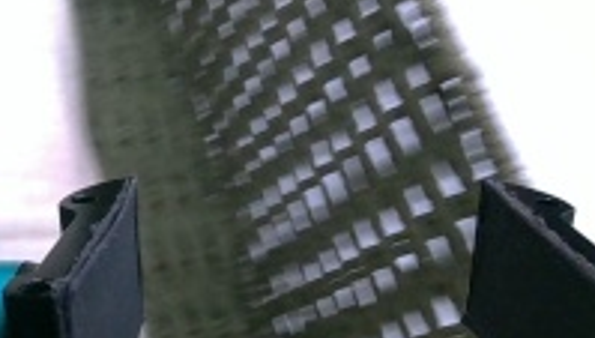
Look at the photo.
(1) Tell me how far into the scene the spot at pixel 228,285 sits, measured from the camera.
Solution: 22.1 cm.
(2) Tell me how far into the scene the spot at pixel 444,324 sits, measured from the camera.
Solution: 15.8 cm.
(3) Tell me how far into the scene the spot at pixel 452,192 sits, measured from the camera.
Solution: 15.2 cm.
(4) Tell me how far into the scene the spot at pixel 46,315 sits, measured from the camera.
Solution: 6.7 cm.
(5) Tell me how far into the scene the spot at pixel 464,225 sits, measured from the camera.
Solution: 15.1 cm.
